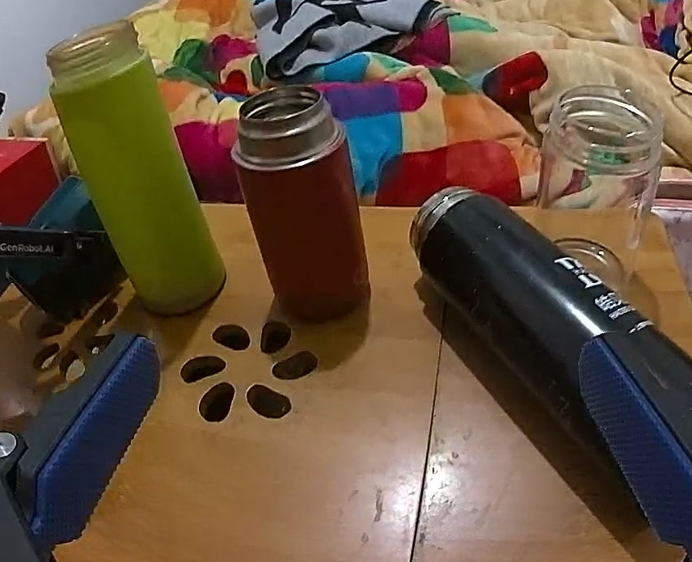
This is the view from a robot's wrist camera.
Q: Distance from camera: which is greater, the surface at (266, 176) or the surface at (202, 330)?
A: the surface at (202, 330)
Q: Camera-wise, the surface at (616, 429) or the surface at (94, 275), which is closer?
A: the surface at (616, 429)
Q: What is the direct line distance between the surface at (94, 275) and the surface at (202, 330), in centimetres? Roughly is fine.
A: 11 centimeters
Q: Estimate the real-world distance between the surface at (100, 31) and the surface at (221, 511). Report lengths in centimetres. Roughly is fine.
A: 25 centimeters
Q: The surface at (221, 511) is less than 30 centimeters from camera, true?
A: yes
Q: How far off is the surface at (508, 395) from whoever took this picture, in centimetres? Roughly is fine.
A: 25 centimeters
